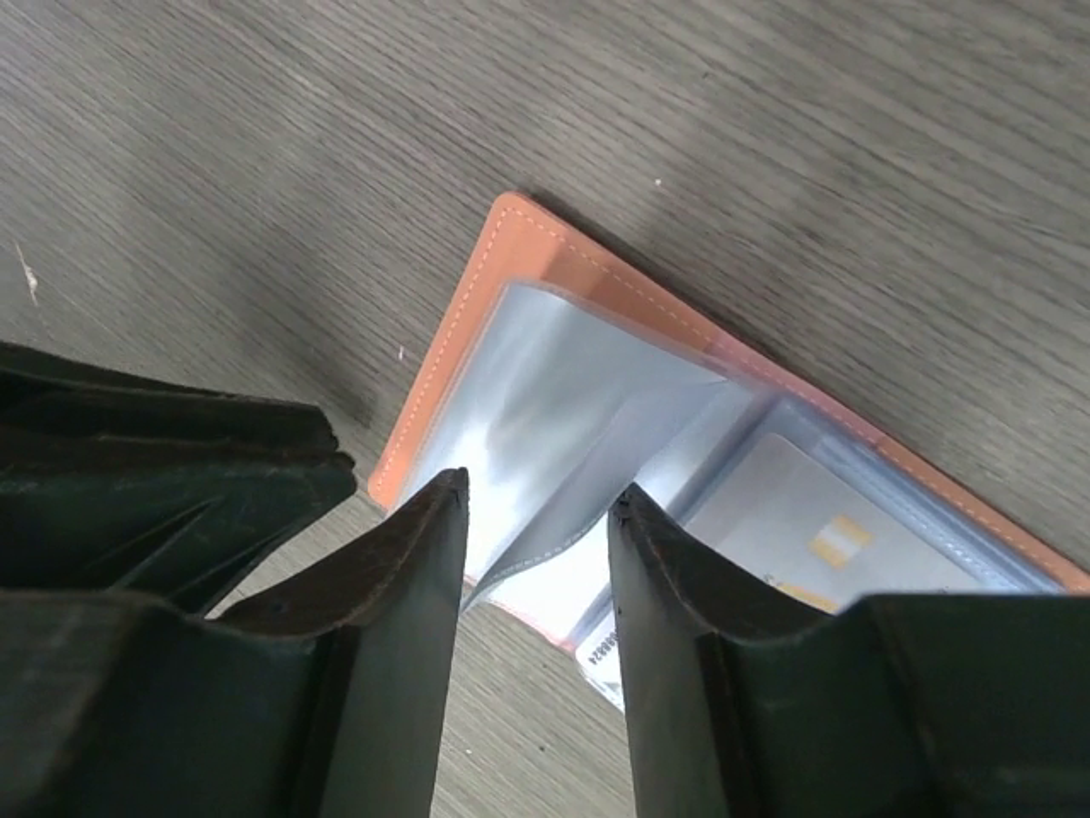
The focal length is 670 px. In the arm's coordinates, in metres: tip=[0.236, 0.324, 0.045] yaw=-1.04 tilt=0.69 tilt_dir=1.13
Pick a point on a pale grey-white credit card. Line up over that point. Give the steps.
Pale grey-white credit card: pixel (780, 515)
Spot straight below the gripper: (546, 478)
Error right in the image ≈ 0.051 m
Error up in the image ≈ -0.007 m
Image right, in the arm's axes = (cos(yaw), sin(yaw)) = (cos(-1.04), sin(-1.04)) = (0.506, -0.862)
Image up, in the arm's axes = (-sin(yaw), cos(yaw)) = (0.862, 0.506)
Move = error right × image right + error up × image up = 0.051 × (0.506, -0.862) + (-0.007) × (0.862, 0.506) = (0.020, -0.048) m
Target = tip + move = (0.236, 0.324) + (0.020, -0.048) = (0.256, 0.276) m
Distance to move = √(0.020² + (-0.048)²) = 0.052 m
Lined up before moving (within 0.02 m)? 0.052 ≥ 0.02, so no
